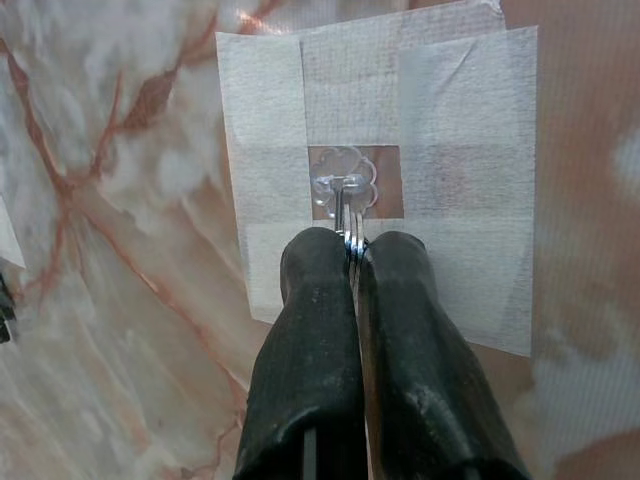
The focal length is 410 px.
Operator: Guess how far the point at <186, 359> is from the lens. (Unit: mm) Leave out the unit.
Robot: 208
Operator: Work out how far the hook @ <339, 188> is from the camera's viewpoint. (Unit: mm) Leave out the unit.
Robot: 132
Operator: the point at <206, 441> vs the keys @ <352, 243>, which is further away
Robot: point at <206, 441>
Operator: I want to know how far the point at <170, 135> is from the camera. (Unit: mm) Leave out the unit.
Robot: 165
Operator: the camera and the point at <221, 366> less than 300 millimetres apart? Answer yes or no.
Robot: Yes.
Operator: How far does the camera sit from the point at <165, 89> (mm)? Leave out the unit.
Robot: 159
